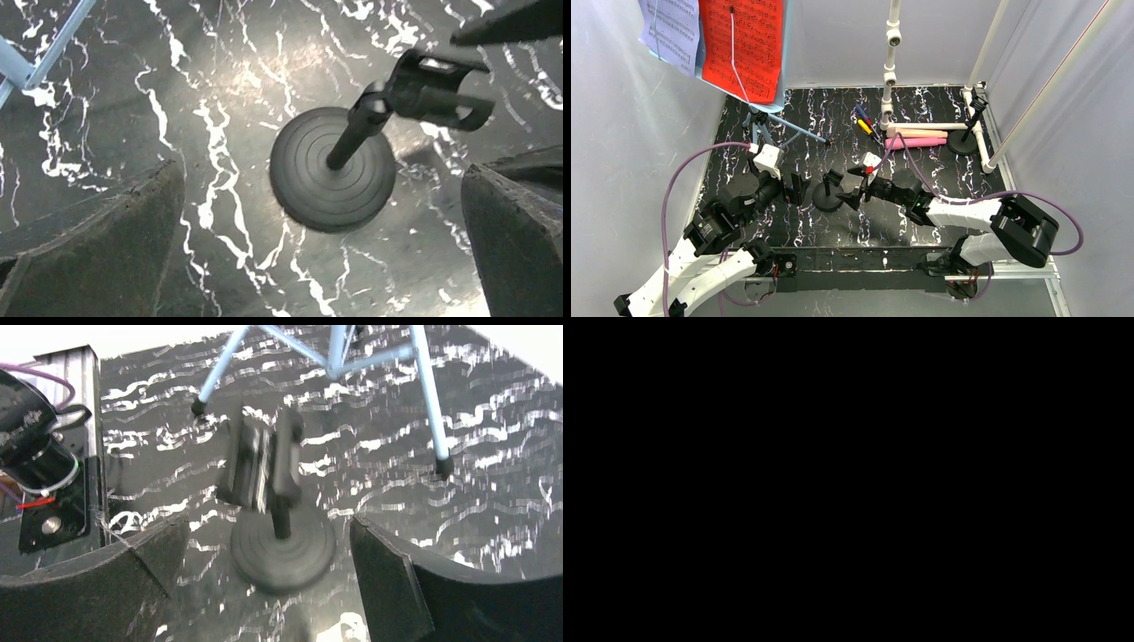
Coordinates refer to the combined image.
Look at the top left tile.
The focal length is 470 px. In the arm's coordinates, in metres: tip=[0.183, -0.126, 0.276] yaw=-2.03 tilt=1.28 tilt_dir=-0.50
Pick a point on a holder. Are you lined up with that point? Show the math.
Holder: pixel (332, 169)
Where the gripper would land, going straight down: (285, 256)
Offset right in the picture ~ 0.038 m
Offset up in the picture ~ 0.074 m
Picture right, in the arm's axes = (cos(yaw), sin(yaw)) = (cos(-2.03), sin(-2.03)) = (-0.443, -0.896)
Picture up, in the arm's axes = (-sin(yaw), cos(yaw)) = (0.896, -0.443)
Move = offset right * picture right + offset up * picture up = 0.038 * (-0.443, -0.896) + 0.074 * (0.896, -0.443) = (0.049, -0.067) m
Target = tip + move = (0.183, -0.126) + (0.049, -0.067) = (0.232, -0.193) m
Length of the move = sqrt(0.049**2 + (-0.067)**2) = 0.083 m
Lined up (within 0.02 m)? 0.083 >= 0.02, so no
